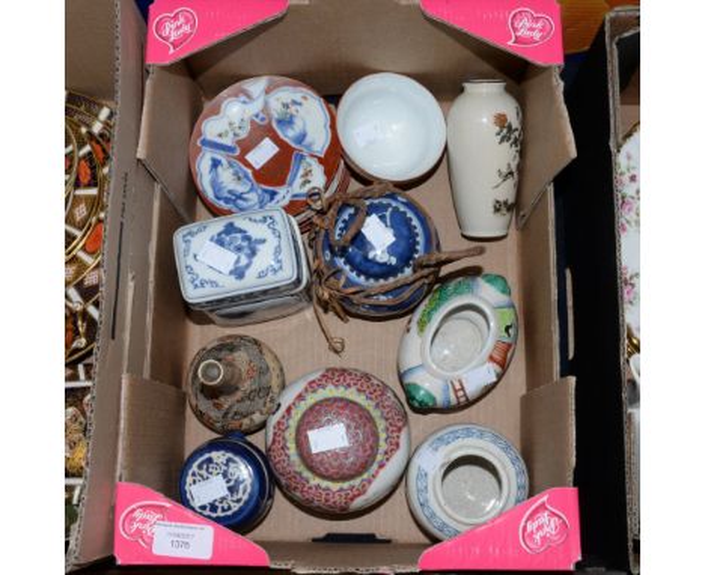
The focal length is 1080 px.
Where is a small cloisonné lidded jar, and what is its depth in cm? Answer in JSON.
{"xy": [338, 440], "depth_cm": 98.0}
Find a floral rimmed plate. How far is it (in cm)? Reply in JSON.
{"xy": [630, 225], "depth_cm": 106.2}
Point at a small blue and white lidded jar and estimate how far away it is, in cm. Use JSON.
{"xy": [243, 267], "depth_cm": 99.1}
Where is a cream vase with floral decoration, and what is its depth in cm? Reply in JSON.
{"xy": [484, 157], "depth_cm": 103.4}
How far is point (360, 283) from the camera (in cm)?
103.2
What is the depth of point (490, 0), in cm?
97.3
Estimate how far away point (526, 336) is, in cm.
109.6
